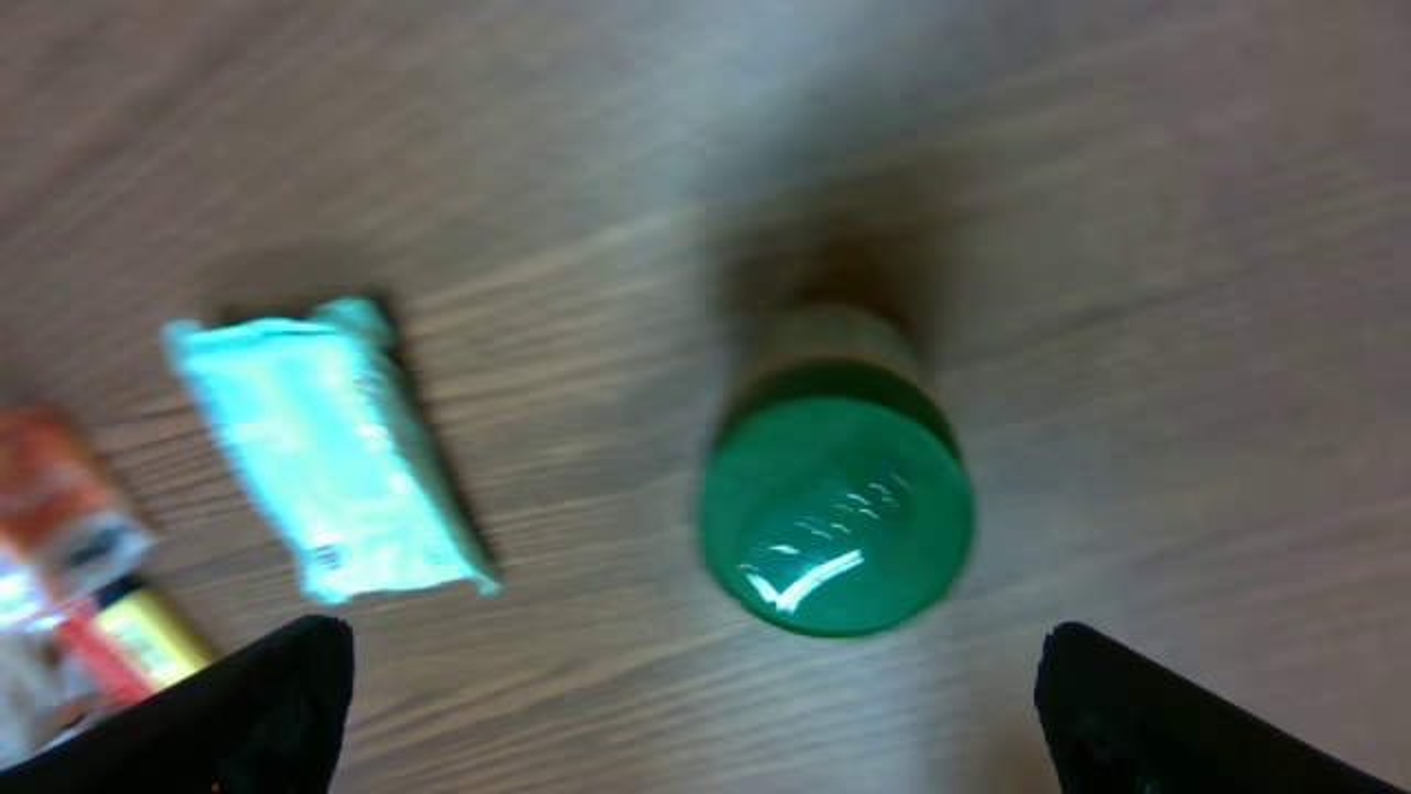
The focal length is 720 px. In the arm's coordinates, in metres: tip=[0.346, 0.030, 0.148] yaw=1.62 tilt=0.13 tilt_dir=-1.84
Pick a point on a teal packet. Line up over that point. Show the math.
Teal packet: at (292, 378)
Spot straight below the gripper: (740, 431)
Gap right in the picture ~ -0.154 m
Gap up in the picture ~ -0.016 m, after correcting for the viewing angle (in raw pixels, the point is above the landing spot)
Picture right, in the arm's axes = (cos(yaw), sin(yaw)) = (cos(1.62), sin(1.62)) = (-0.049, 0.999)
Picture up, in the arm's axes = (-sin(yaw), cos(yaw)) = (-0.999, -0.049)
Move = gap right * picture right + gap up * picture up = -0.154 * (-0.049, 0.999) + (-0.016) * (-0.999, -0.049) = (0.024, -0.153) m
Target = tip + move = (0.346, 0.030) + (0.024, -0.153) = (0.370, -0.123) m
Distance to move = sqrt(0.024**2 + (-0.153)**2) = 0.155 m
Lined up already (within 0.02 m)? 0.155 >= 0.02, so no
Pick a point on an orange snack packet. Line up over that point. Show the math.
Orange snack packet: at (76, 539)
Spot straight below the gripper: (740, 431)
Gap right in the picture ~ -0.271 m
Gap up in the picture ~ -0.095 m
Picture right, in the arm's axes = (cos(yaw), sin(yaw)) = (cos(1.62), sin(1.62)) = (-0.049, 0.999)
Picture up, in the arm's axes = (-sin(yaw), cos(yaw)) = (-0.999, -0.049)
Move = gap right * picture right + gap up * picture up = -0.271 * (-0.049, 0.999) + (-0.095) * (-0.999, -0.049) = (0.108, -0.266) m
Target = tip + move = (0.346, 0.030) + (0.108, -0.266) = (0.454, -0.236) m
Distance to move = sqrt(0.108**2 + (-0.266)**2) = 0.287 m
Lined up already (within 0.02 m)? 0.287 >= 0.02, so no
